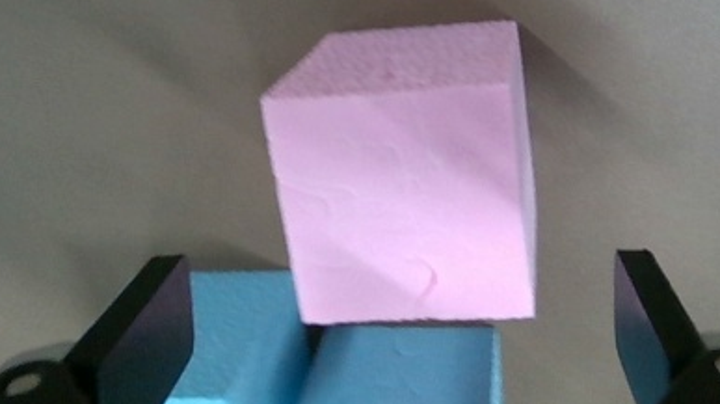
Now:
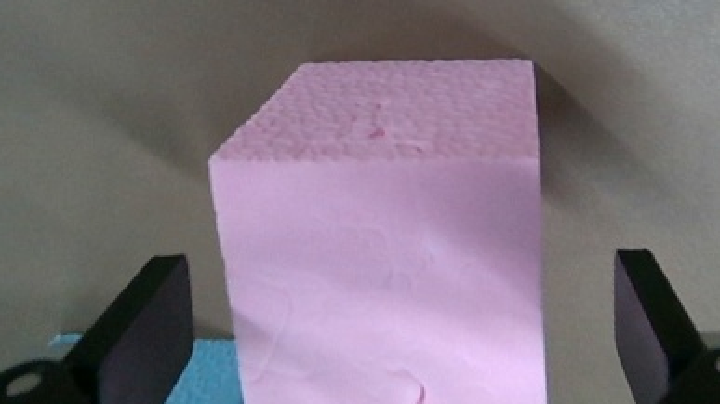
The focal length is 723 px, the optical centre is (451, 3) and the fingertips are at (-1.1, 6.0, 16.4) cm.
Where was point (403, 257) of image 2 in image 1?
[412, 167]
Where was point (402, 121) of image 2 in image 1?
[407, 67]
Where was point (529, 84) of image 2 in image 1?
[511, 38]
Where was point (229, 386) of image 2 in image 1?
[283, 300]
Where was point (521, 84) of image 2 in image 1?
[505, 38]
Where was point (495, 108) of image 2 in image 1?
[481, 54]
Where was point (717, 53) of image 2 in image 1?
[667, 6]
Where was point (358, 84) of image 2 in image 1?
[374, 45]
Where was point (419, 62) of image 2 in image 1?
[424, 27]
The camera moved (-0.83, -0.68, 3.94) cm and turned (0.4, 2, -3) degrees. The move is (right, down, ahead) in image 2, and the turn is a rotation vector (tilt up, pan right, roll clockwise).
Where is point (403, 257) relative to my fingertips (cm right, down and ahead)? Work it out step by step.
In image 1: (412, 167)
Lens distortion: small
Corrected for the turn = (412, 167) rotated by (-0.4, -2, 3) degrees = (378, 170)
Parallax in y = 170 - 257 = -87 px
Pixels from centre = 170 - 3 = 167 px
Depth = (focal length * move down - pixels from centre * move ahead) / parallax = (723 * (-0.68) - 167 * 3.94) / (-87) = (-491.64 - 657.98) / (-87) = -1149.62 / (-87) = 13.2 cm
Right of the camera = (x - centre x) * depth / focal length = (403 - 451) * 13.2 / 723 = -0.9 cm
Down from the camera = (y - centre y) * depth / focal length = (257 - 3) * 13.2 / 723 = 4.6 cm
Offset = (right, down, depth) - fingertips = (-0.9, 4.6, 13.2) - (-1.1, 6.0, 16.4) = (0.2, -1.4, -3.2) cm
If I closed now, would that point be between the fingertips? maybe
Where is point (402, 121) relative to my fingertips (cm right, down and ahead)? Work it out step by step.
In image 1: (407, 67)
Lens distortion: small
Corrected for the turn = (407, 67) rotated by (-0.4, -2, 3) degrees = (378, 69)
Parallax in y = 69 - 121 = -52 px
Pixels from centre = 69 - 3 = 66 px
Depth = (focal length * move down - pixels from centre * move ahead) / parallax = (723 * (-0.68) - 66 * 3.94) / (-52) = (-491.64 - 260.04) / (-52) = -751.68 / (-52) = 14.5 cm
Right of the camera = (x - centre x) * depth / focal length = (402 - 451) * 14.5 / 723 = -1.0 cm
Down from the camera = (y - centre y) * depth / focal length = (121 - 3) * 14.5 / 723 = 2.4 cm
Offset = (right, down, depth) - fingertips = (-1.0, 2.4, 14.5) - (-1.1, 6.0, 16.4) = (0.1, -3.6, -1.9) cm
If I closed now, would that point be between the fingertips? no
